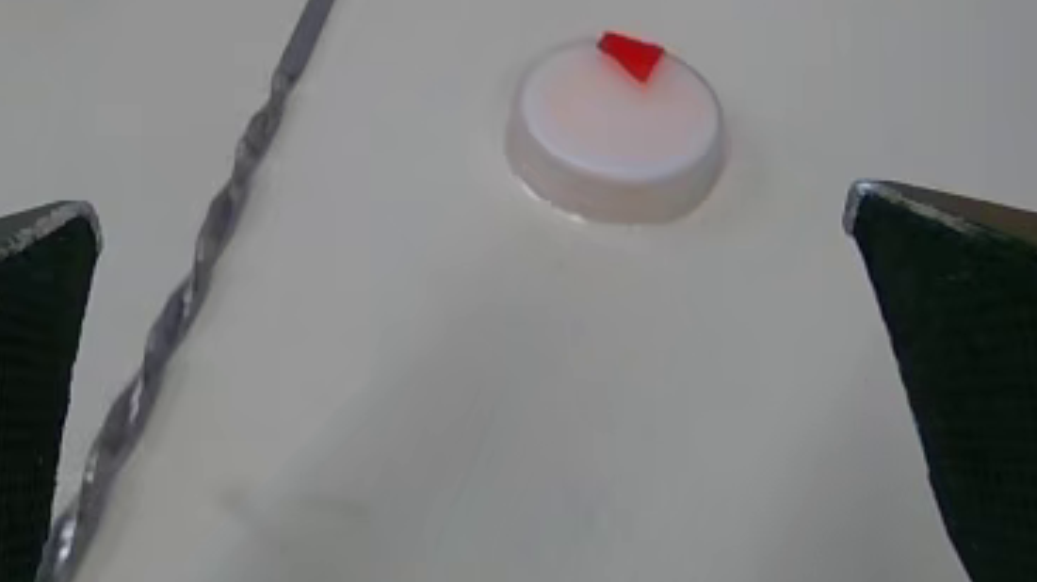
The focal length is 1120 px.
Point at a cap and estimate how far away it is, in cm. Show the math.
Pixel: (611, 125)
Opposite edges: (519, 92), (722, 171)
Apparent span = √((722 − 519)² + (171 − 92)²) = 218 px
True span ≈ 3.8 cm
Distance from the camera = focal length × true span ÷ apparent span = 1120 × 3.8 ÷ 218 = 19.5 cm
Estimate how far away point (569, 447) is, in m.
0.156
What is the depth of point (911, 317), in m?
0.094
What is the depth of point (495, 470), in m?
0.154
